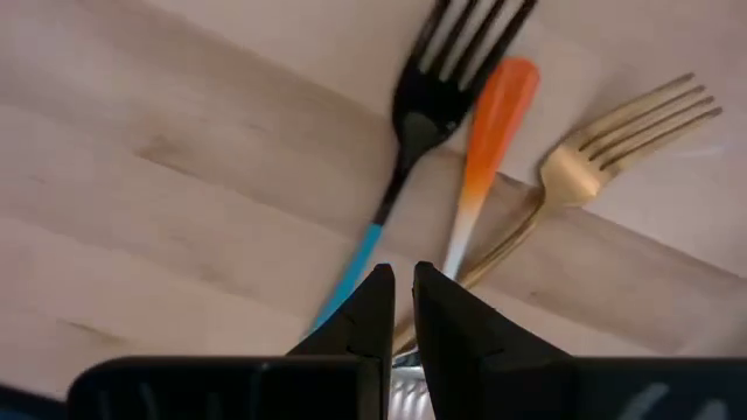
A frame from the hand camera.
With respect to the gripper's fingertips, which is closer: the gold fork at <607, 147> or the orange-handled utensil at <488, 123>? orange-handled utensil
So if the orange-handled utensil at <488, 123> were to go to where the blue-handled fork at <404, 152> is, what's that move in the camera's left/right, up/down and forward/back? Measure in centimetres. 2.6 to the left, 0.9 down, 0.5 forward
